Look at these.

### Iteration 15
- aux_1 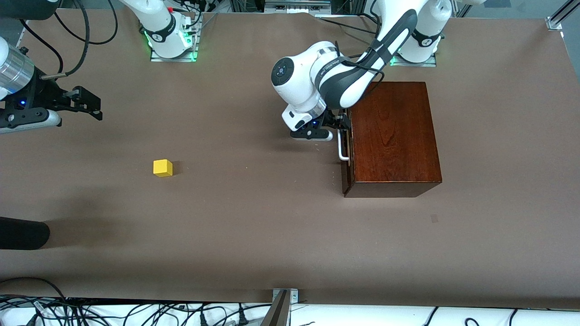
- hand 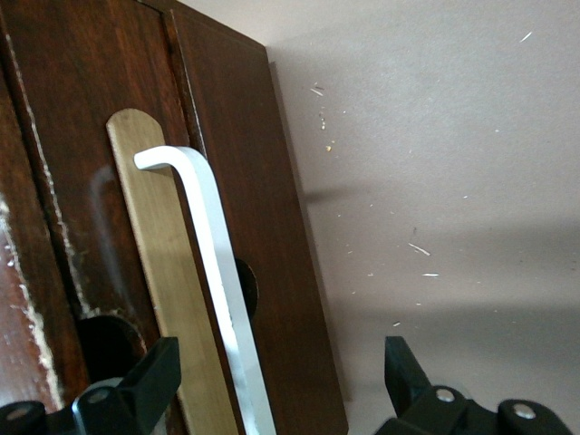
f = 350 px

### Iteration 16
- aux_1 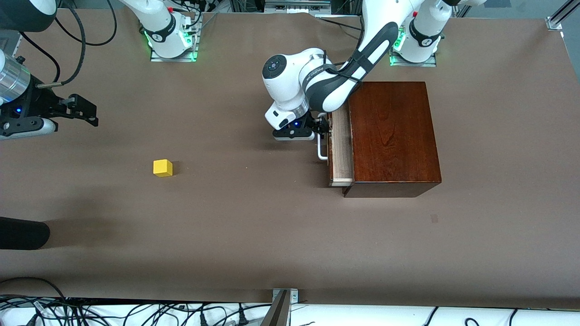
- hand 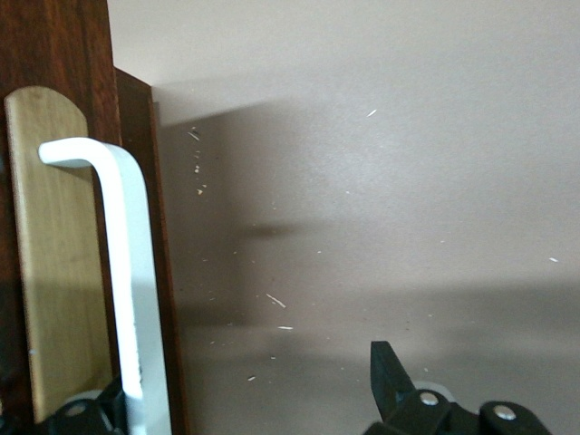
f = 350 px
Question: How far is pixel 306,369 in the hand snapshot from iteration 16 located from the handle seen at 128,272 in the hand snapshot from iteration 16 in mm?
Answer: 183

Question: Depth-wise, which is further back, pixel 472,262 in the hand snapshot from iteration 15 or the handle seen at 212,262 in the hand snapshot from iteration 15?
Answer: pixel 472,262 in the hand snapshot from iteration 15


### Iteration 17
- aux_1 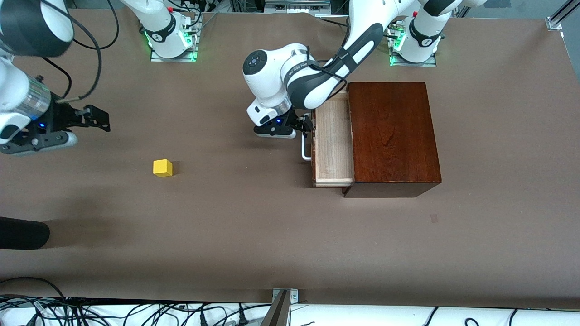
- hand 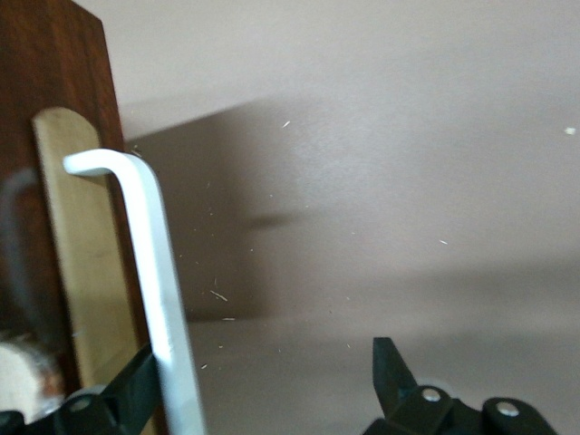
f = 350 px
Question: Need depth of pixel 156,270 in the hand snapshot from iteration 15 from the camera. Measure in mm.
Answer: 156

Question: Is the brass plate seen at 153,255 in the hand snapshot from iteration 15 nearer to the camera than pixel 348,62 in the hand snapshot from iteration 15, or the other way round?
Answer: brass plate seen at 153,255 in the hand snapshot from iteration 15

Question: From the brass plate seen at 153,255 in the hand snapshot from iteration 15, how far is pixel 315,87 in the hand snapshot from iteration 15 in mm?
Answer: 189

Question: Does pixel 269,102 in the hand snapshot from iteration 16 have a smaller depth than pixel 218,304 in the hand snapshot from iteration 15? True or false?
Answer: false

